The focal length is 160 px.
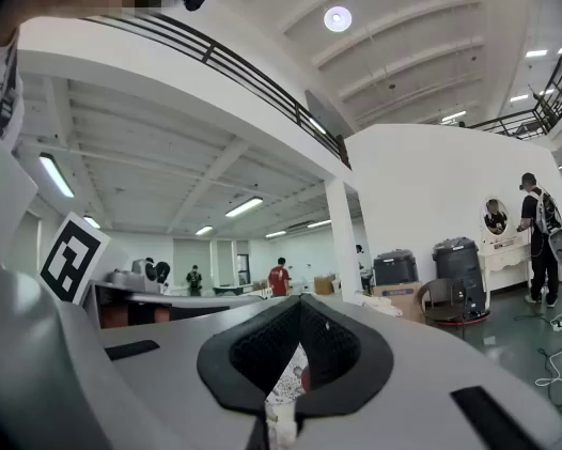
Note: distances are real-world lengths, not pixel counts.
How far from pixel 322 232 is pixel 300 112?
14.803ft

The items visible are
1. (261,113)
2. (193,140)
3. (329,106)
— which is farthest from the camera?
(329,106)

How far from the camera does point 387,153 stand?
241.4cm

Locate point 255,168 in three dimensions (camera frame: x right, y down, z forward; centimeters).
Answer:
(-37.8, -82.9, 228.7)

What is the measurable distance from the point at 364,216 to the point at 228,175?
7.993 ft

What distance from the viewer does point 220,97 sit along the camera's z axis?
100.9cm

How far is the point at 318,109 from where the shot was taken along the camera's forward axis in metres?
3.60

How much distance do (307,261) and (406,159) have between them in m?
4.76

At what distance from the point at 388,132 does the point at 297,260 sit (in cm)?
490.6

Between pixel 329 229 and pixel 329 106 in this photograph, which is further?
pixel 329 229

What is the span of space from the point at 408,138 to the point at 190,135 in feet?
10.98

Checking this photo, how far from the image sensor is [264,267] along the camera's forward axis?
5.71m

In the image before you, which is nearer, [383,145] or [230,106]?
[230,106]

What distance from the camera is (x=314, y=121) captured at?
2.56 m

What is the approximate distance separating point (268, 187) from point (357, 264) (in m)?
2.00

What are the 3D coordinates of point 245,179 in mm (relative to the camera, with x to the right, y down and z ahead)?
(-588, -741, 2546)

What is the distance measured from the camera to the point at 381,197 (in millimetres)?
2468

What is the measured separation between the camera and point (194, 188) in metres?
2.57

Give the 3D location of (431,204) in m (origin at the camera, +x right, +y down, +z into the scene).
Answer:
(2.302, -0.297, 1.874)

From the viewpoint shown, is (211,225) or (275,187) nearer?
(275,187)

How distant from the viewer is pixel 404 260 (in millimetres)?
1649

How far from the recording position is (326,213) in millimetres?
4857

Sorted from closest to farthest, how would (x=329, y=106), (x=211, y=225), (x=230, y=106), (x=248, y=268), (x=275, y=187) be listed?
1. (x=230, y=106)
2. (x=275, y=187)
3. (x=329, y=106)
4. (x=211, y=225)
5. (x=248, y=268)
